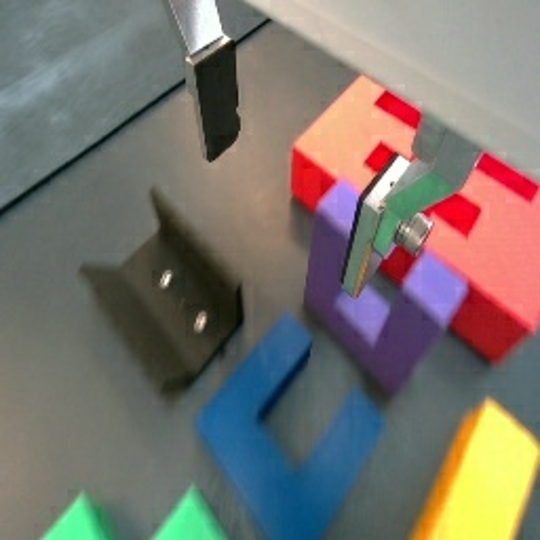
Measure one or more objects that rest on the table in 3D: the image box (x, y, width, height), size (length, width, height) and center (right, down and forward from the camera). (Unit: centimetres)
- purple U-shaped block: [304, 181, 164, 211], [9.8, 3.5, 10.0], [7.6, 1.6, 25.6] cm
- black metal bracket: [82, 190, 161, 202], [11.8, 8.3, 4.8], [-9.4, 1.5, 28.7] cm

